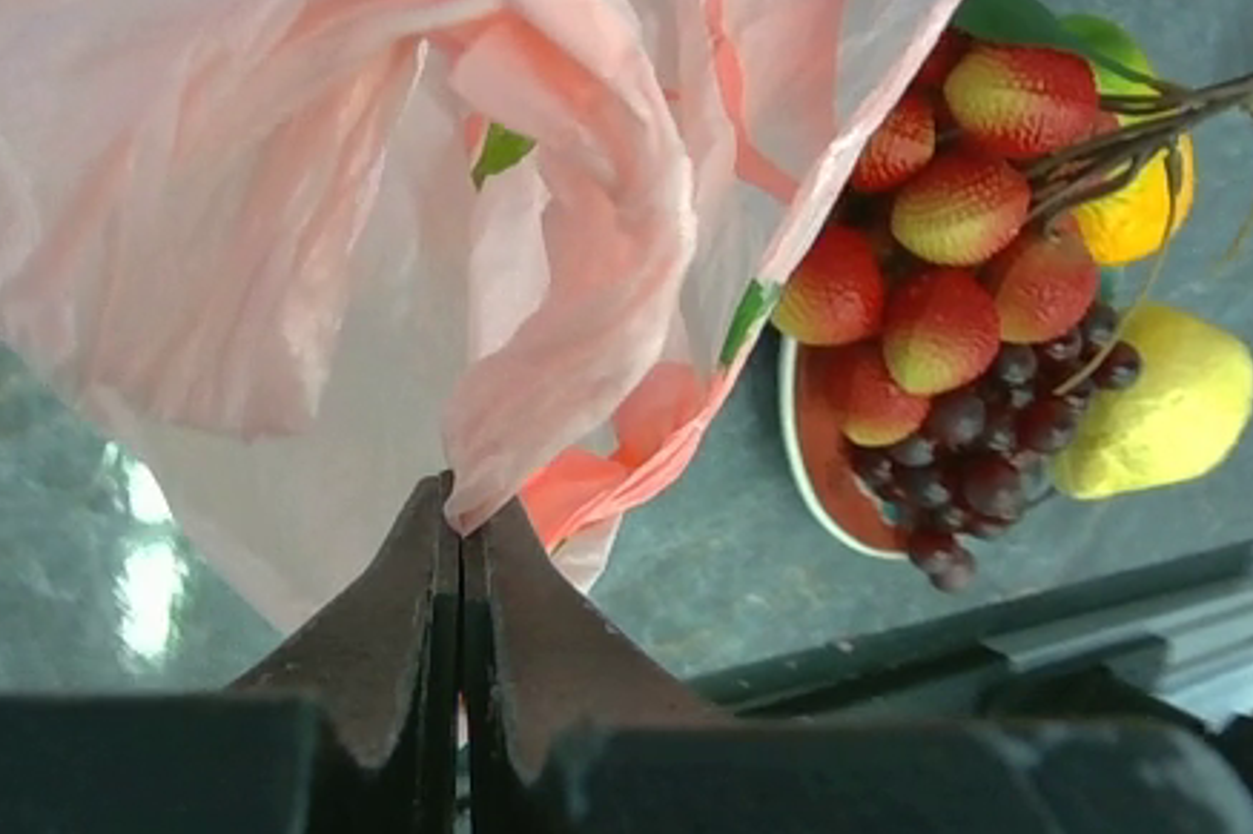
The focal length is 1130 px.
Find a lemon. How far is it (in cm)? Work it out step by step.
Position in the image: (1162, 431)
Opposite edges: (1126, 491), (1210, 325)
Span in the image = sqrt((1210 - 1126)^2 + (491 - 325)^2) = 186 px
Actual span: about 7.4 cm
Depth = focal length * actual span / span in the image = 1130 * 7.4 / 186 = 45.0 cm
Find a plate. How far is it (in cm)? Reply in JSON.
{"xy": [844, 508], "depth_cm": 43.6}
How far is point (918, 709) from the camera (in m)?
0.561
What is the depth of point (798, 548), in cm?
47.1
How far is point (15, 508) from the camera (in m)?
0.284
